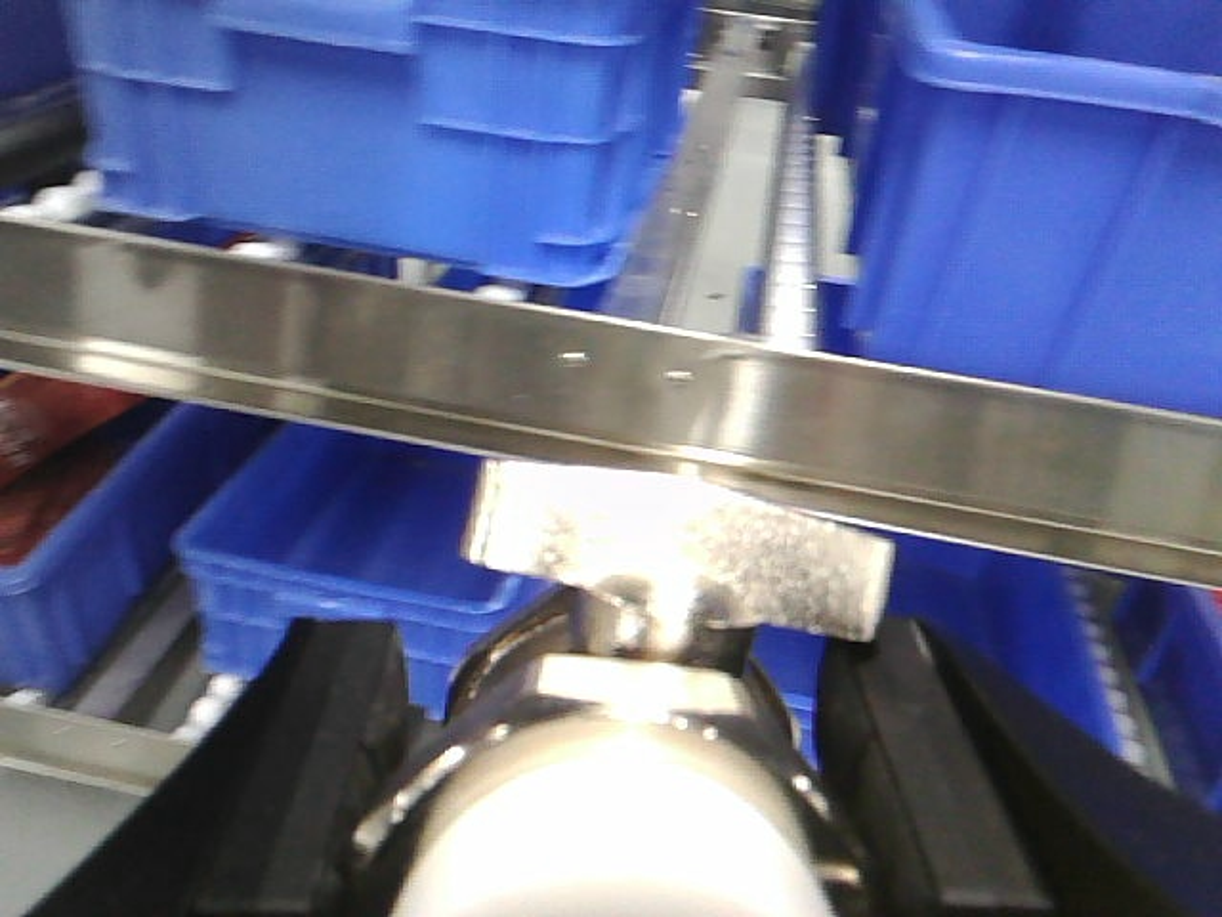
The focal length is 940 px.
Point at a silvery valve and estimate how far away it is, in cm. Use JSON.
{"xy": [680, 558], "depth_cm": 10.7}
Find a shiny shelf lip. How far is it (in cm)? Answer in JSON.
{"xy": [1089, 482], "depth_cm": 49.7}
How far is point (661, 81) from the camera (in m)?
0.614
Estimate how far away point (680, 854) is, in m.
0.080
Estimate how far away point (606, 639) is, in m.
0.106
